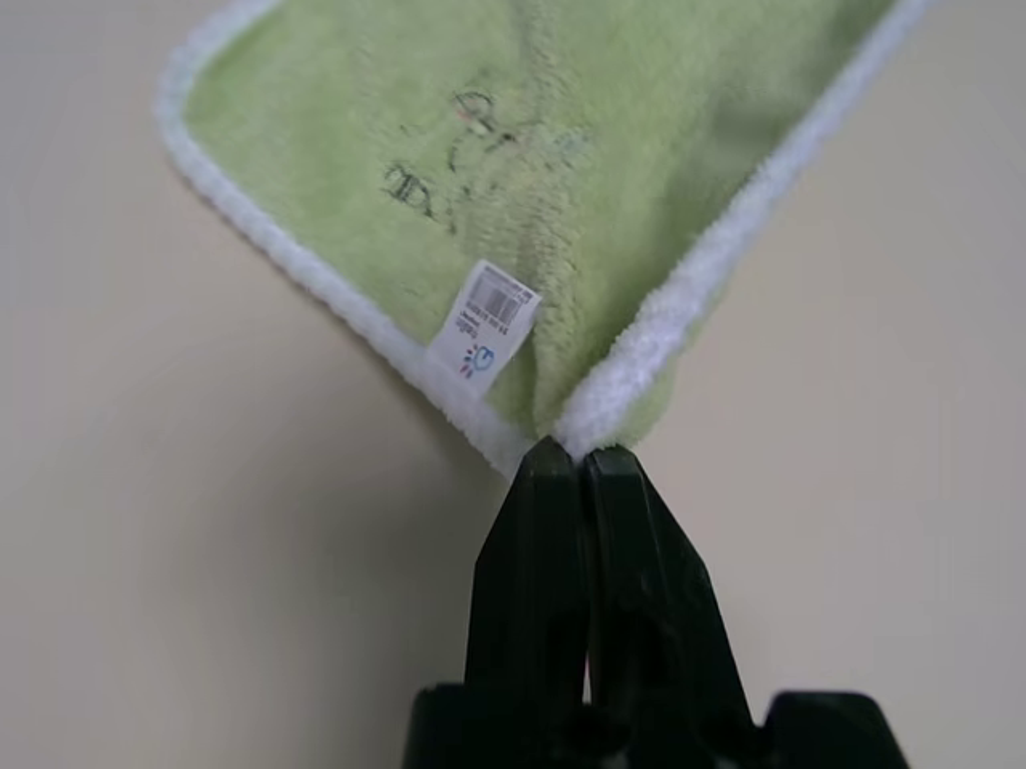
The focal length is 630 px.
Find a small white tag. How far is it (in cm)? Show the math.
Position in the image: (489, 324)
Opposite edges: (453, 380), (513, 279)
Size in pixels = √((513 - 453)² + (380 - 279)²) = 117 px
Physical size ≈ 3.0 cm
Distance from the camera = focal length · physical size / size in pixels = 630 · 3.0 / 117 = 16.2 cm
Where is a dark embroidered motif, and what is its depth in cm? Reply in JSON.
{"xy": [467, 152], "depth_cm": 18.0}
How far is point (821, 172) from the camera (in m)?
0.213
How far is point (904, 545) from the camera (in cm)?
19.2
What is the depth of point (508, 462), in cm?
14.6
